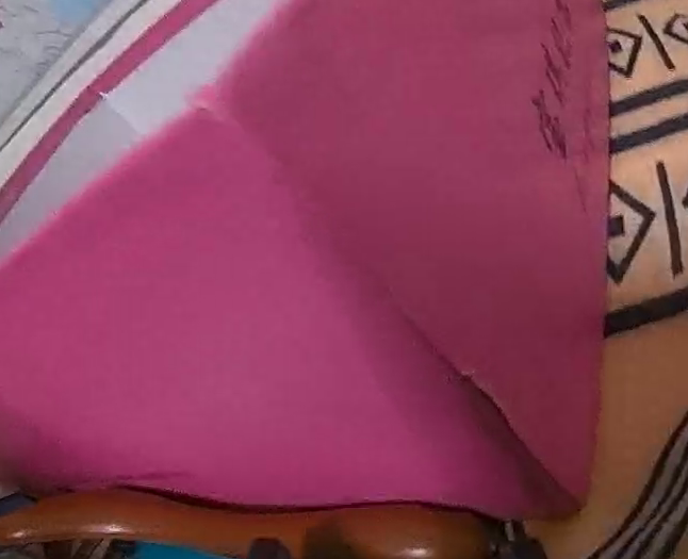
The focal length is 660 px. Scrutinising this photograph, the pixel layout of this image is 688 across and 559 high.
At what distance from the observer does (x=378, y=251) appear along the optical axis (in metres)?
0.084

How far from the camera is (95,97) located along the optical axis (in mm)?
390

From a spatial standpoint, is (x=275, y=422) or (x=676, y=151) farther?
(x=676, y=151)

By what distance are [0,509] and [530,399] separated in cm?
17.9

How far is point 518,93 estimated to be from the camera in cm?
13.8

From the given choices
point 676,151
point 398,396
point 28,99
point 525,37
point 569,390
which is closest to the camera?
point 398,396

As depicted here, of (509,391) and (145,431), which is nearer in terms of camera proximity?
(509,391)

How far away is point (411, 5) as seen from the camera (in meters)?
0.107

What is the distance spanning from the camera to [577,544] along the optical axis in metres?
0.114

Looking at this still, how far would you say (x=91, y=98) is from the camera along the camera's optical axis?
387 millimetres

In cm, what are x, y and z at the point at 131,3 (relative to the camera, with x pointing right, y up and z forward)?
(-14.5, 19.2, 40.5)

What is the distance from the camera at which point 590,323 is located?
142 millimetres

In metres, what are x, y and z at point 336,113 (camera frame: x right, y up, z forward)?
(-0.001, 0.022, 0.083)

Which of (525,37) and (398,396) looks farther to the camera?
(525,37)

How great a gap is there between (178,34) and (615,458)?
0.319 meters

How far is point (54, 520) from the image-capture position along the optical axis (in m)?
0.167

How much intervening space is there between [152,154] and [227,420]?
6.5 centimetres

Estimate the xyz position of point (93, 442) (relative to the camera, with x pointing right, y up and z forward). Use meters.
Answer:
(-0.066, -0.040, 0.159)

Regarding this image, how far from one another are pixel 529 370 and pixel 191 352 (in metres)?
0.058

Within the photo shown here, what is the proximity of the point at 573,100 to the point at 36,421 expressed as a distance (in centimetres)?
17.1

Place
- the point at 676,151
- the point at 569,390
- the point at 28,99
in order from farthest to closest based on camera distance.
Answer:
1. the point at 28,99
2. the point at 676,151
3. the point at 569,390

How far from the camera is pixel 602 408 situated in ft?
0.438
